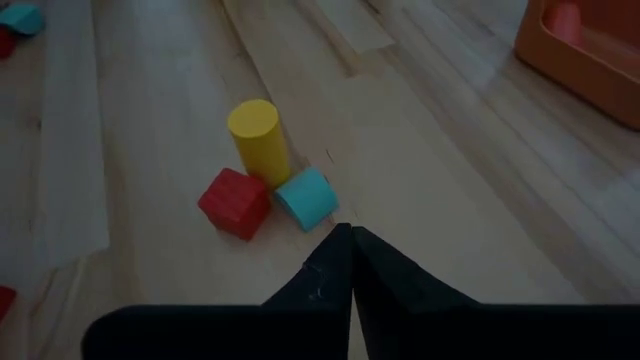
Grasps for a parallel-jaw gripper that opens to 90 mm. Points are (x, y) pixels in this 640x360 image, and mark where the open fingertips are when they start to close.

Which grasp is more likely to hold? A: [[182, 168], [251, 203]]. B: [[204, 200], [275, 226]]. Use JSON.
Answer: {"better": "B", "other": "finger_hits_object"}

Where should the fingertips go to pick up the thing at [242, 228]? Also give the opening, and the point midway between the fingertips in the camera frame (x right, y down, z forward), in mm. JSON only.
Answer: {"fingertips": [[196, 186], [280, 251]], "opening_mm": 78, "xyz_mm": [-58, 22, 212]}

